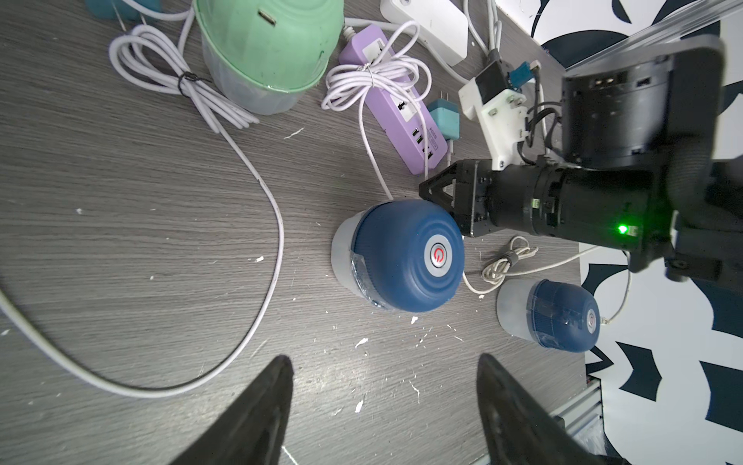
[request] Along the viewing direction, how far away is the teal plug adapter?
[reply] 33.5cm.
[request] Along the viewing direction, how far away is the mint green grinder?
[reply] 15.1cm.
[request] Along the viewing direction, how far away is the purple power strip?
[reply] 28.6cm.
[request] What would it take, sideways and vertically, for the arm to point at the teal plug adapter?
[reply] Right by 8.6cm and up by 5.0cm.
